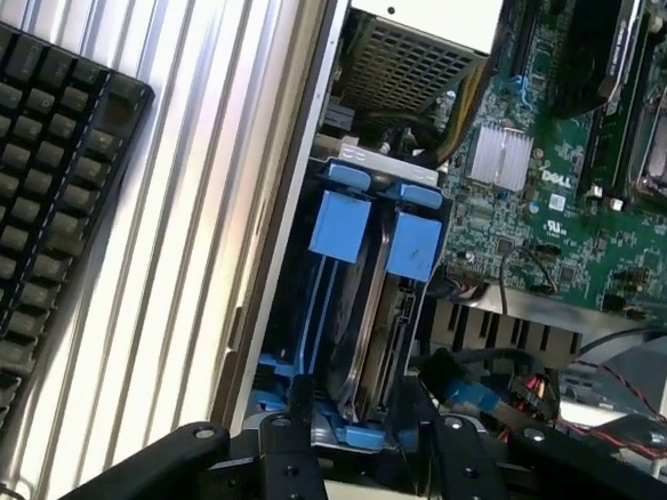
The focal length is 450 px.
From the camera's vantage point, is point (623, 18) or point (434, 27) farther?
point (623, 18)

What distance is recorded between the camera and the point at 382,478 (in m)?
0.189

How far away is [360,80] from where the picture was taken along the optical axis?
0.795 ft

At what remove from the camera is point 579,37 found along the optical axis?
329mm

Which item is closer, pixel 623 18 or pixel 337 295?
pixel 337 295

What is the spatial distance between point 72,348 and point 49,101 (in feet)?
0.562

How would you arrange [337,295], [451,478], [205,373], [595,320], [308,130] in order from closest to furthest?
[451,478] → [308,130] → [337,295] → [205,373] → [595,320]

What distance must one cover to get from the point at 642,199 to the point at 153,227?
0.393 m

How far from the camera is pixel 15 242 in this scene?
275mm

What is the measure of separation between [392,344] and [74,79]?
0.853ft

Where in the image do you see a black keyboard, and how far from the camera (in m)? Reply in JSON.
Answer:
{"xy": [27, 201], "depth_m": 0.276}

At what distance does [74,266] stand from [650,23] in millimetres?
467

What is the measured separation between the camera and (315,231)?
0.185 meters

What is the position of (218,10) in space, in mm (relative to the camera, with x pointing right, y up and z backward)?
(-86, 180, -334)

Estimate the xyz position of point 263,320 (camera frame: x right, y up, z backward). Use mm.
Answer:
(-26, -26, -168)

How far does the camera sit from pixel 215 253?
0.338 metres

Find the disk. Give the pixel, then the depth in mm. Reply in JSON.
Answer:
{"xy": [372, 313], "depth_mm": 197}

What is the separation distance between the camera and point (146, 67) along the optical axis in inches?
12.76

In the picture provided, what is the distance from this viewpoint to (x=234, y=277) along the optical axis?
34.1cm
